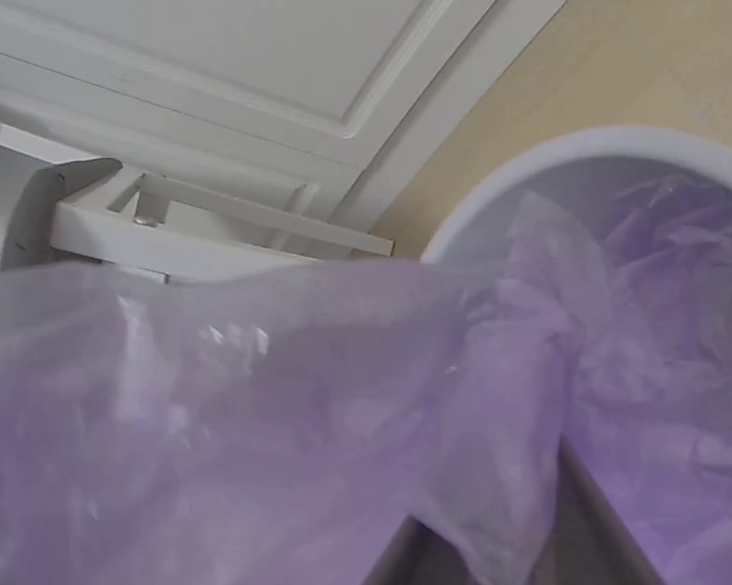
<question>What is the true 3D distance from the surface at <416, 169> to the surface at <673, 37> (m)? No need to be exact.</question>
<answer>About 0.44 m</answer>
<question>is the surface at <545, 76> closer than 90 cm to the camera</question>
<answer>Yep</answer>
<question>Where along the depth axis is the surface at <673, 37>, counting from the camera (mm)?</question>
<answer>About 335 mm</answer>
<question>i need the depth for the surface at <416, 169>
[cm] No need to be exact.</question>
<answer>About 71 cm</answer>
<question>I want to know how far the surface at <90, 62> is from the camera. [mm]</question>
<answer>About 494 mm</answer>
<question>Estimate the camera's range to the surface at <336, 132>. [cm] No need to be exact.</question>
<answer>About 62 cm</answer>
